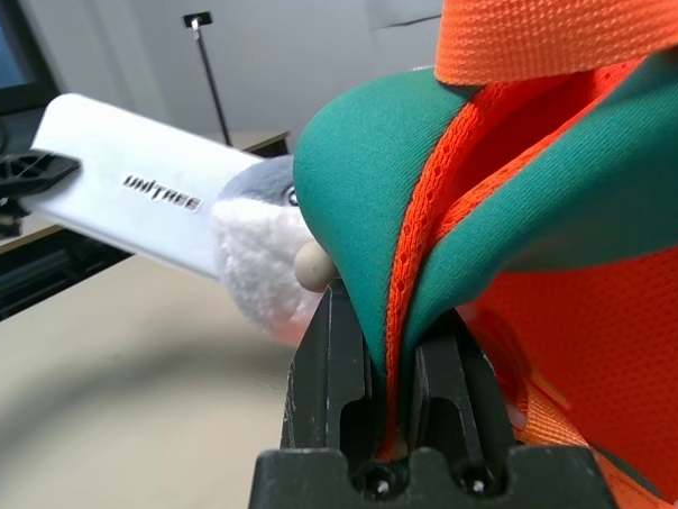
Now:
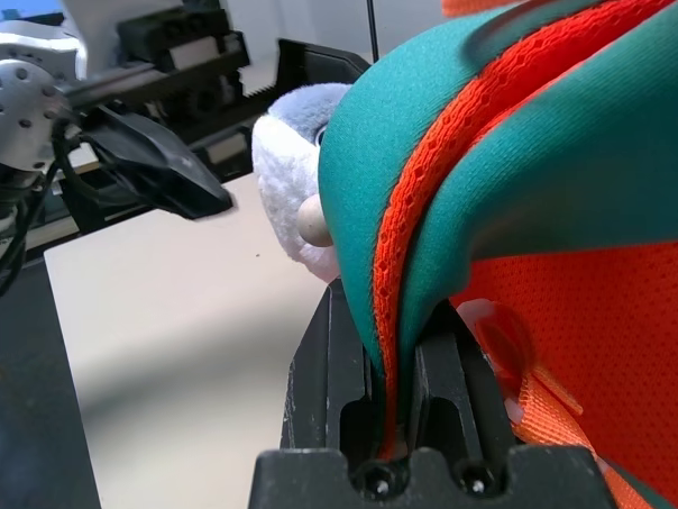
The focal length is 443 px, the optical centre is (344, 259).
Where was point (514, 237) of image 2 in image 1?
on the gripper
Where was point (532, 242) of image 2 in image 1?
on the gripper
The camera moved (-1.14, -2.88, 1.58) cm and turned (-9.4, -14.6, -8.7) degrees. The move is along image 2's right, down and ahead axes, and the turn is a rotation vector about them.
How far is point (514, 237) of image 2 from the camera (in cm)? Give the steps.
Match in image 1: it moves with the camera, so can't triangulate
Estimated depth ≈ 9.7 cm
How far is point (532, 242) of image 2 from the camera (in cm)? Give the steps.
Match in image 1: it moves with the camera, so can't triangulate
Estimated depth ≈ 9.9 cm
